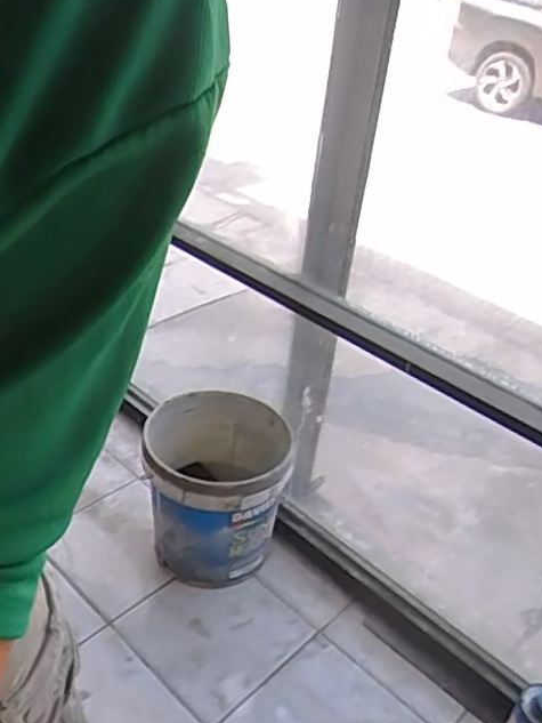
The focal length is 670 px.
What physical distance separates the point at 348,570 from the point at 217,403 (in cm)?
48.0

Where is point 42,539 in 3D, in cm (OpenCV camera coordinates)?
(-10.8, 8.5, 31.7)

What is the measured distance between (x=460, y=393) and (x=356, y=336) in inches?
9.03

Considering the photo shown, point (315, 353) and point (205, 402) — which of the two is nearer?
point (315, 353)

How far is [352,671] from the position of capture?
1.30 metres

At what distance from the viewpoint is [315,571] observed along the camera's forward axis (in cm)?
152.1

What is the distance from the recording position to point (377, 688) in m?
1.27

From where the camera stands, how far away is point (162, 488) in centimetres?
131.8

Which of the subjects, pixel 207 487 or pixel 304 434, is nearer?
pixel 207 487

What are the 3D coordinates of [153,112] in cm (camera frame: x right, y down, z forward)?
(-3.1, -6.5, 17.9)

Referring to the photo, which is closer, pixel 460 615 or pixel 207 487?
pixel 207 487

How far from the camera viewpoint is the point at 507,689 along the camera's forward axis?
1.24 meters

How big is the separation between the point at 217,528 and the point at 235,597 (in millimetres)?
200

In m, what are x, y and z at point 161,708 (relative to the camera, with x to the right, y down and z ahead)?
(-0.204, 0.647, 1.233)

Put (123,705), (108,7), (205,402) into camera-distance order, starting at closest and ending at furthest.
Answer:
1. (108,7)
2. (123,705)
3. (205,402)

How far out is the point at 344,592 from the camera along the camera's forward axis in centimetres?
148.5

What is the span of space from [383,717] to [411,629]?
221 millimetres

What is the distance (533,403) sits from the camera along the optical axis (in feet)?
3.46

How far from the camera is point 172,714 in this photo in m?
1.22

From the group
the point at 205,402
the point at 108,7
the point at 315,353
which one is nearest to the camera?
the point at 108,7

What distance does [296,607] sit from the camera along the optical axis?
4.686ft

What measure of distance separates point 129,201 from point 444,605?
145.9cm

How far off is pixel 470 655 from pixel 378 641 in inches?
7.33
